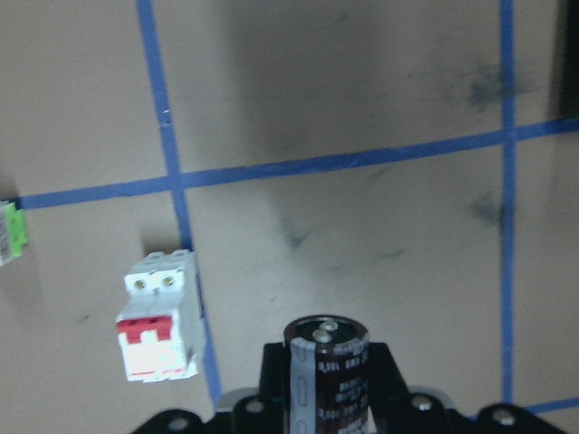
(1) From this vantage point, how far off is the point at (x=230, y=310)?
Solution: 322 millimeters
(2) what is distance of the point at (x=171, y=251) to the camera
Solution: 308 millimeters
(3) Find the depth of the point at (x=453, y=70).
Solution: 291 millimeters
